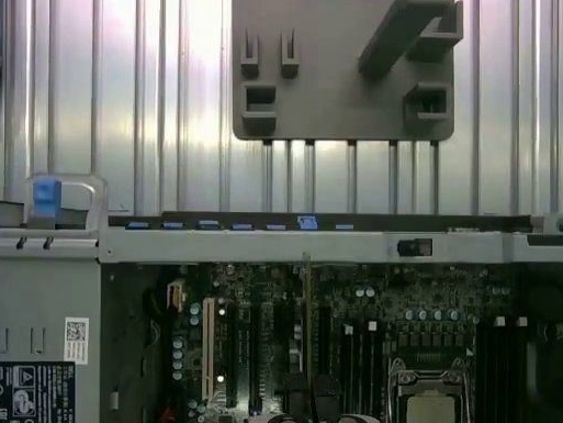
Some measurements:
measured depth of the spot at pixel (x=177, y=111) - 408 mm
camera depth of the spot at pixel (x=403, y=267) - 387 mm
camera depth of the spot at pixel (x=490, y=169) - 417 mm
distance camera to the spot at pixel (x=184, y=346) - 378 mm
the spot at pixel (x=177, y=111) distance from the spot at pixel (x=241, y=314) - 196 mm
